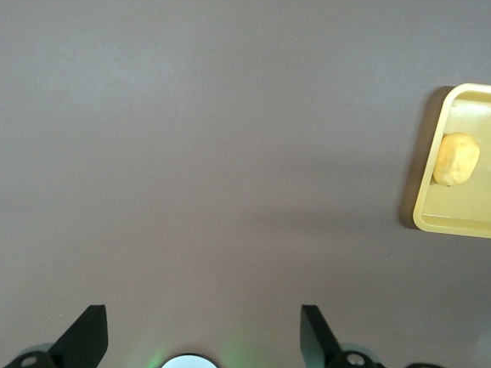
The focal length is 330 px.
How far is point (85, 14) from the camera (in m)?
0.557
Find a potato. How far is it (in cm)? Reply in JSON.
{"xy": [458, 160], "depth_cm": 56.4}
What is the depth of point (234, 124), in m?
0.594
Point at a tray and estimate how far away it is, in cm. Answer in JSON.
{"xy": [459, 217], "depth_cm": 62.4}
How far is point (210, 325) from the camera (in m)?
0.704
